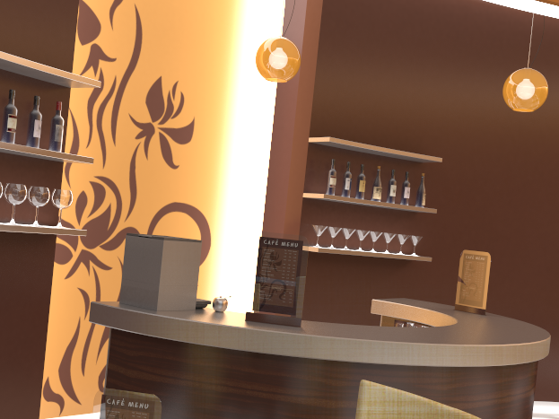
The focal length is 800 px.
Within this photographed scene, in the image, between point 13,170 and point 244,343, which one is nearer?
point 244,343

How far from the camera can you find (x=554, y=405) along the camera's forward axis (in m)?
7.85

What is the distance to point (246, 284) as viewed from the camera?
23.2 feet

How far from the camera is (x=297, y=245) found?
3616 mm

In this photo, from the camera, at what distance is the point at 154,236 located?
3719 millimetres

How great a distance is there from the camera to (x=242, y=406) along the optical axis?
342cm

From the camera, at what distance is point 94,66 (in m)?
5.82

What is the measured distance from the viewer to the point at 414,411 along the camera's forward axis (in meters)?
2.78

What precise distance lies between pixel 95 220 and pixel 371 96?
2549mm

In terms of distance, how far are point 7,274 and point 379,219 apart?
340 cm

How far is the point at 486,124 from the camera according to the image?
7432mm

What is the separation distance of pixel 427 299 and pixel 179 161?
2575mm

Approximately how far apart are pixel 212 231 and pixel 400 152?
5.64ft

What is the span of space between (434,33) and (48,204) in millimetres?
3967

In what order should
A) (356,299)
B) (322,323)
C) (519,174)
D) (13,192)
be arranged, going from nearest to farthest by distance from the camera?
(322,323) → (13,192) → (356,299) → (519,174)

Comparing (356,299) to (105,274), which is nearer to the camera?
(105,274)

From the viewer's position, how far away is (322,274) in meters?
6.57

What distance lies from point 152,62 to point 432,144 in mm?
2598

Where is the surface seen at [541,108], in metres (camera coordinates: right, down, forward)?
(2.51, -0.97, 7.65)

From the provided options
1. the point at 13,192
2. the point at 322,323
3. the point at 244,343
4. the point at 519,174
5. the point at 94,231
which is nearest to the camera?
the point at 244,343

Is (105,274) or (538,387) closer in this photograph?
(105,274)

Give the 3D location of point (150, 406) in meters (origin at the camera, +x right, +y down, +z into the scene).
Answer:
(-0.38, 0.58, 2.33)

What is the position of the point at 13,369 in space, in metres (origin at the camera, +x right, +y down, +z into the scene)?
(-1.54, 0.92, 4.58)
